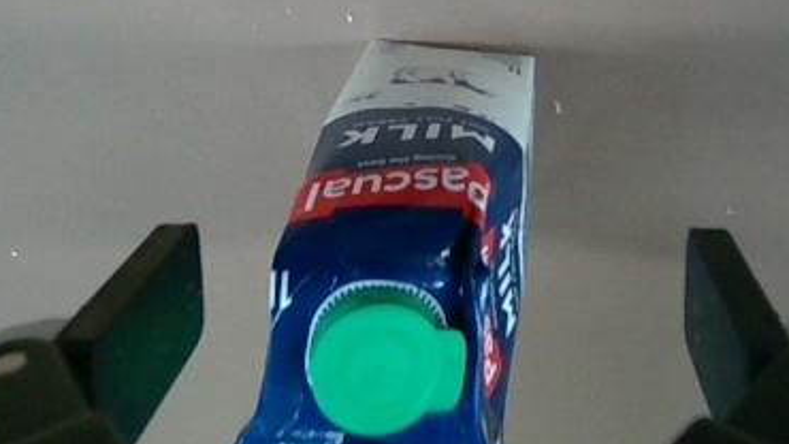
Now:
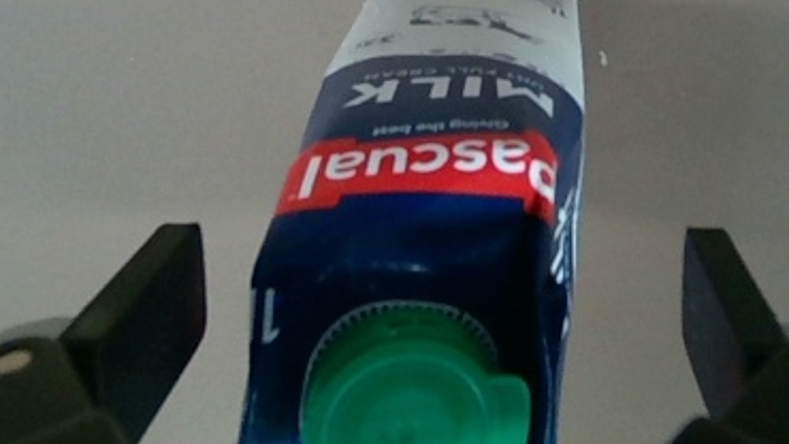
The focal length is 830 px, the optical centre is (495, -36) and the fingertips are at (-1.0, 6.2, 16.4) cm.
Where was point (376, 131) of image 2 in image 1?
[360, 163]
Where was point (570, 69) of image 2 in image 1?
[516, 116]
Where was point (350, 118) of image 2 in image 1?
[342, 155]
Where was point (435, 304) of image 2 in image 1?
[400, 283]
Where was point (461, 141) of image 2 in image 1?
[420, 170]
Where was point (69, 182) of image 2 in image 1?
[105, 222]
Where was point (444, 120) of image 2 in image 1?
[409, 155]
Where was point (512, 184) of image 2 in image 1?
[456, 199]
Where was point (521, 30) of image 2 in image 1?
[479, 87]
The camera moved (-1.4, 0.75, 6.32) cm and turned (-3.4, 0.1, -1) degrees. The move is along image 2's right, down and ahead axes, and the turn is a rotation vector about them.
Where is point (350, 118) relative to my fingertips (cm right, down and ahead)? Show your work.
Same point in image 1: (342, 155)
Lens distortion: small, but the point shifts too little to triangulate reliably
Depth ≈ 17.4 cm
Right of the camera = (x - centre x) · depth / focal length = (350 - 495) · 17.4 / 830 = -3.0 cm
Down from the camera = (y - centre y) · depth / focal length = (118 - (-36)) · 17.4 / 830 = 3.2 cm
From the fingertips = (right, down, depth) - fingertips = (-3.0, 3.2, 17.4) - (-1.0, 6.2, 16.4) = (-2.0, -3.0, 1.0) cm
Would closing now pinch that exact spot? no
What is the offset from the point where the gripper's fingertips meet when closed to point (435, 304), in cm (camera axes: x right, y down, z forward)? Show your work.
Same point in image 1: (400, 283)
Lens distortion: small
With the camera's turn undone = (400, 283) rotated by (3.4, -0.1, 1) degrees = (395, 226)
Disparity in y = 226 - 304 = -78 px
Pixels from centre = 226 - (-36) = 262 px
Depth = (focal length · move down - pixels from centre · move ahead) / disparity = (830 · 0.75 - 262 · 6.32) / (-78) = (622.5 - 1655.84) / (-78) = -1033.34 / (-78) = 13.2 cm
Right of the camera = (x - centre x) · depth / focal length = (435 - 495) · 13.2 / 830 = -1.0 cm
Down from the camera = (y - centre y) · depth / focal length = (304 - (-36)) · 13.2 / 830 = 5.4 cm
From the fingertips = (right, down, depth) - fingertips = (-1.0, 5.4, 13.2) - (-1.0, 6.2, 16.4) = (0.0, -0.8, -3.2) cm
Would closing now pinch that exact spot? maybe
